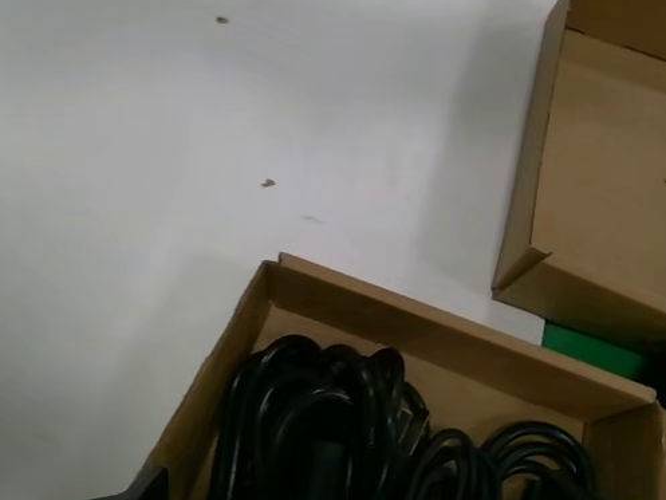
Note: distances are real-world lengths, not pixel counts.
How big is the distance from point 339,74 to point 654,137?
222mm

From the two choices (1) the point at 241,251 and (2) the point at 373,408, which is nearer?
(2) the point at 373,408

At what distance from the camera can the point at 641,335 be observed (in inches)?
10.62

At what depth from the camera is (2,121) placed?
0.310 meters

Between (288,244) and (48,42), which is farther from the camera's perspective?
(48,42)

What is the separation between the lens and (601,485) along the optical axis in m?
0.243

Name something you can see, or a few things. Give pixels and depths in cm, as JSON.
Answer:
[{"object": "empty box", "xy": [617, 160], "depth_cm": 35.2}]

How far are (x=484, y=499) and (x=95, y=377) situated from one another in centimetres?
18.8

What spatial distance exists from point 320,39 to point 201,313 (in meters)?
0.211

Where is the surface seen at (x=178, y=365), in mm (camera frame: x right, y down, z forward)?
(-77, 57, 260)

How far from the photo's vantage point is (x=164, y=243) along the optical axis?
0.943 ft

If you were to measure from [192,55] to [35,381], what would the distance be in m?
0.222

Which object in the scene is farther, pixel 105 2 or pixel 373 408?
pixel 105 2

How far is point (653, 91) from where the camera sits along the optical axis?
15.10 inches

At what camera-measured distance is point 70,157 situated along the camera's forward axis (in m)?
0.305

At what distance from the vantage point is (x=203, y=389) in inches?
8.34

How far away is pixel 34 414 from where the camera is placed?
0.243 meters

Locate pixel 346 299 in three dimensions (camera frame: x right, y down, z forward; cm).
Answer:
(0.6, 2.3, 24.1)
